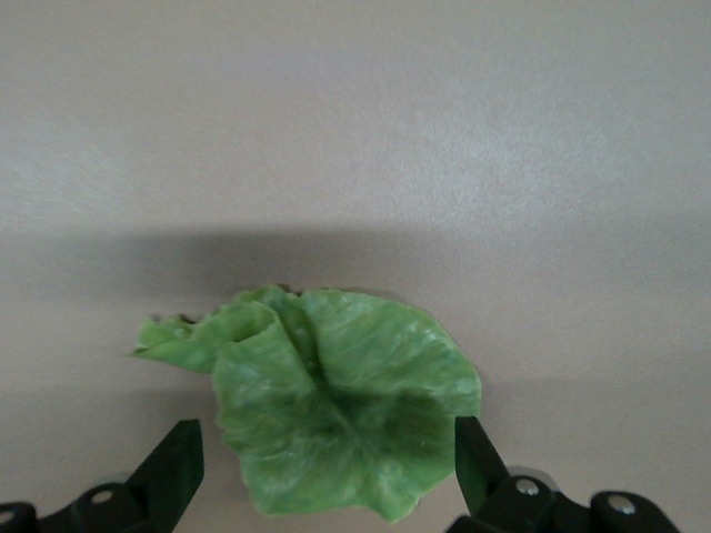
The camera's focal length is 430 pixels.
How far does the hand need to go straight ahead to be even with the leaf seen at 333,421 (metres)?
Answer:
0.026 m
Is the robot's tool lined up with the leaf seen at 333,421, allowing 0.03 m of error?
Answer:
yep
